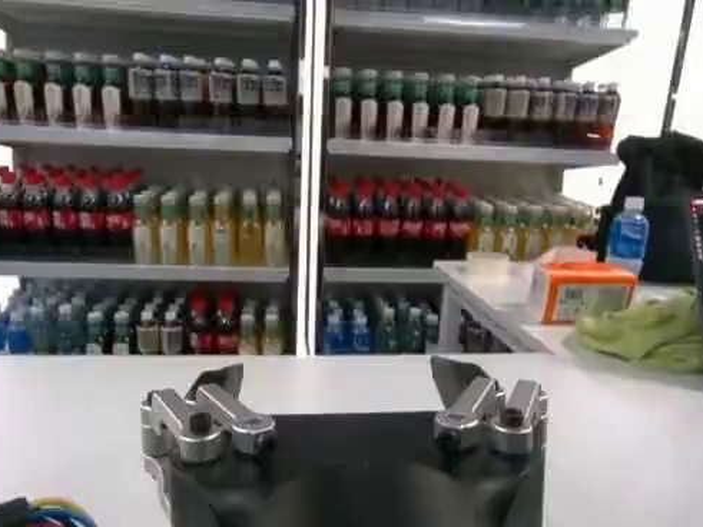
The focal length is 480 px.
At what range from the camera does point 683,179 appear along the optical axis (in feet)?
4.090

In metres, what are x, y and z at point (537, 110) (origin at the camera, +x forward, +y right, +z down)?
(1.385, 0.531, -0.436)

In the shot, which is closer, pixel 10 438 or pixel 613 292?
pixel 10 438

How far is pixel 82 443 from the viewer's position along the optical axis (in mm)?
405

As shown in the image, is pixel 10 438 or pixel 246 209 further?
pixel 246 209

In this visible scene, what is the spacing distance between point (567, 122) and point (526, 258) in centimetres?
40.9

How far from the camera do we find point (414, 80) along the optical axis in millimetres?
1325

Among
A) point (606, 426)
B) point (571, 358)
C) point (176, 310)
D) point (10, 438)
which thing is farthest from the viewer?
point (176, 310)

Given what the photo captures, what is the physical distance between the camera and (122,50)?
1462mm

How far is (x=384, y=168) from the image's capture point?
1.628 metres

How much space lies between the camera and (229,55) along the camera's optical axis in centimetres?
149.5

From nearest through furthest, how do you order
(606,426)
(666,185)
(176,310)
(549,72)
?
1. (606,426)
2. (666,185)
3. (176,310)
4. (549,72)

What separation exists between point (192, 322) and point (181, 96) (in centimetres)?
62.3

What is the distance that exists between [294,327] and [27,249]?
77.0cm

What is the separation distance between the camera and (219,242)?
1.308m

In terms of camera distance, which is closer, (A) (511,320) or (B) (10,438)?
(B) (10,438)

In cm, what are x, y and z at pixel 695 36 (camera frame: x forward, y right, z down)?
(197.0, 137.8, -91.0)

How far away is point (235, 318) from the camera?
1.371 metres

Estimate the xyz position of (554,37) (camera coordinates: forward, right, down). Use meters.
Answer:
(1.368, 0.573, -0.636)

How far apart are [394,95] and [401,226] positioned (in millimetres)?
365

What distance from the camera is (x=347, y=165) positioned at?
62.84 inches

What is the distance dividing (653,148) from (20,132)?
1599 mm
